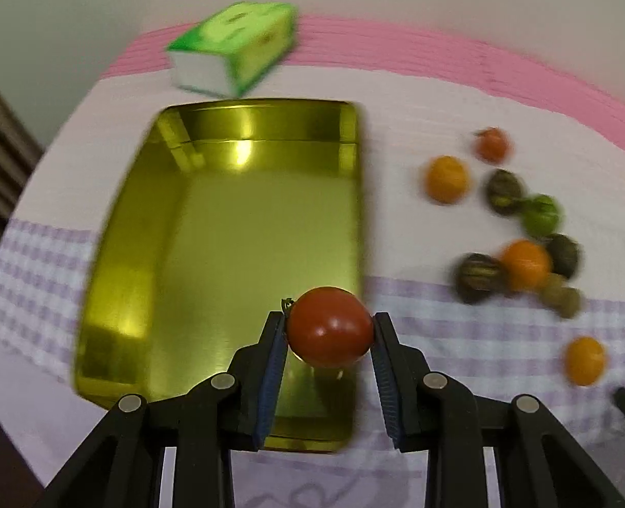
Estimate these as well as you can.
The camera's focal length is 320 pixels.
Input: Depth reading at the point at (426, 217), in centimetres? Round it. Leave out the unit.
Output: 24
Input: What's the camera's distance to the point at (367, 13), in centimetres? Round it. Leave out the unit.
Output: 37
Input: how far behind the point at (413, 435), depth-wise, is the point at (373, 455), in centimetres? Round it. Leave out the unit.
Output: 11
